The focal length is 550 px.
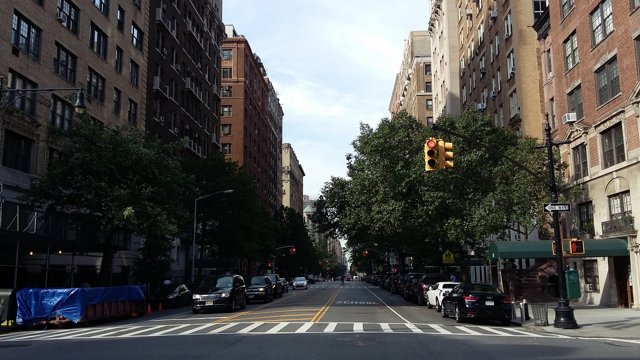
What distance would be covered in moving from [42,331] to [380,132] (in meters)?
20.4

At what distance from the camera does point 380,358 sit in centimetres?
1101

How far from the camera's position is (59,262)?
33.9 meters

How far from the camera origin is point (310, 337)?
14.4 meters

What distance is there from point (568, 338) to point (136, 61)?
38.4 m

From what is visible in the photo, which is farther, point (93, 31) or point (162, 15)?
point (162, 15)

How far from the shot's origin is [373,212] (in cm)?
3089

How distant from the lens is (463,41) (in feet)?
185

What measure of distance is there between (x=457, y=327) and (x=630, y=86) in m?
14.3

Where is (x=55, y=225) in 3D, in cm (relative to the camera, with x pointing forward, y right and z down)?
(2627, -1265, 219)

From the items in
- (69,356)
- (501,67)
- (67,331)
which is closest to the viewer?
(69,356)

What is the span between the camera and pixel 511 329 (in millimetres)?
17797

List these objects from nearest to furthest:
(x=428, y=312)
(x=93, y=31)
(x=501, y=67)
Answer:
(x=428, y=312), (x=93, y=31), (x=501, y=67)

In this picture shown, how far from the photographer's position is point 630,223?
968 inches

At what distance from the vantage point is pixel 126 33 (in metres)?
42.0

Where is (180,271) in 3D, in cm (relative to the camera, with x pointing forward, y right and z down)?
(5631, -1431, 931)

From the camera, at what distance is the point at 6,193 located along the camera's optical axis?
27594mm

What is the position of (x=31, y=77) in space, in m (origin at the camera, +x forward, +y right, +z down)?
(29.25, -15.32, -5.43)

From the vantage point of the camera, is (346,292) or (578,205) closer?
(578,205)

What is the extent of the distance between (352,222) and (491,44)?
23.6 m

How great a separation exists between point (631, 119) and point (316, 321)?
54.1ft

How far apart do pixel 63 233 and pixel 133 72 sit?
20049 mm

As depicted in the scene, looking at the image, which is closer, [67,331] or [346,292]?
[67,331]
